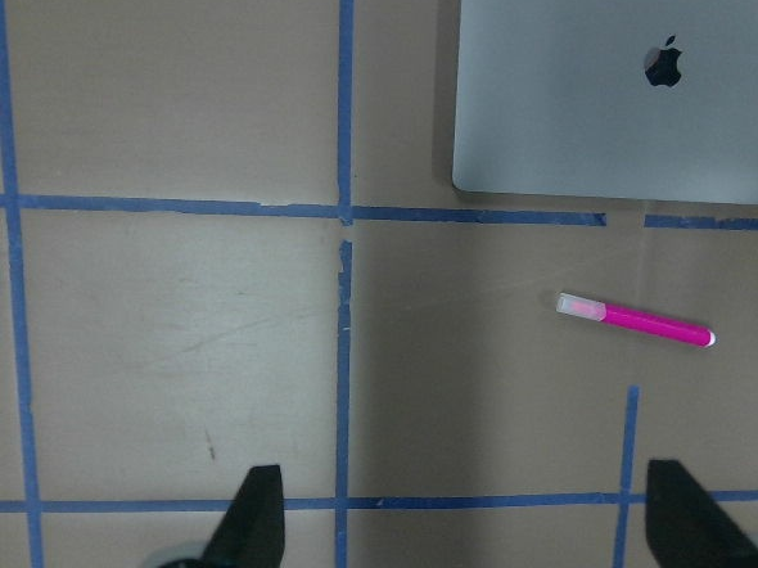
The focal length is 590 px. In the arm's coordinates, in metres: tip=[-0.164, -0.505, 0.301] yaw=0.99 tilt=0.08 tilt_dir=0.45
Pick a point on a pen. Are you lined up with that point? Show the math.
Pen: pixel (634, 319)
Spot straight below the gripper: (405, 278)
Offset right in the image ≈ 0.179 m
Offset up in the image ≈ -0.034 m
Image right, in the arm's axes = (cos(yaw), sin(yaw)) = (cos(0.99), sin(0.99)) = (0.549, 0.836)
Image up, in the arm's axes = (-sin(yaw), cos(yaw)) = (-0.836, 0.549)
Move = offset right × image right + offset up × image up = 0.179 × (0.549, 0.836) + (-0.034) × (-0.836, 0.549) = (0.127, 0.131) m
New position = tip + move = (-0.164, -0.505) + (0.127, 0.131) = (-0.037, -0.374) m
Distance to move = √(0.127² + 0.131²) = 0.182 m
Lined up (within 0.02 m)? 0.182 ≥ 0.02, so no
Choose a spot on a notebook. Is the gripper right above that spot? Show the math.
Notebook: pixel (644, 75)
Spot straight below the gripper: (405, 278)
Offset right in the image ≈ 0.181 m
Offset up in the image ≈ 0.152 m
Image right, in the arm's axes = (cos(yaw), sin(yaw)) = (cos(0.99), sin(0.99)) = (0.549, 0.836)
Image up, in the arm's axes = (-sin(yaw), cos(yaw)) = (-0.836, 0.549)
Move = offset right × image right + offset up × image up = 0.181 × (0.549, 0.836) + 0.152 × (-0.836, 0.549) = (-0.028, 0.235) m
New position = tip + move = (-0.164, -0.505) + (-0.028, 0.235) = (-0.192, -0.270) m
Distance to move = √((-0.028)² + 0.235²) = 0.237 m
Lined up (within 0.02 m)? 0.237 ≥ 0.02, so no
